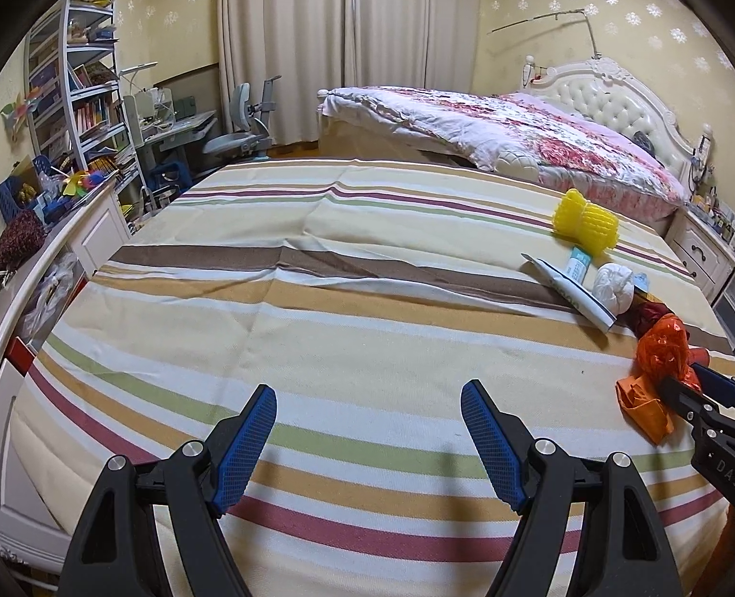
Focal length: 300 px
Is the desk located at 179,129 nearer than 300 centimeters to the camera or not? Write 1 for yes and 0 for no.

1

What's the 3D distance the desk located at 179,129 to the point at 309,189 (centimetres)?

About 176.4 centimeters.

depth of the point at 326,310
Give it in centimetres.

About 18.4 centimeters.

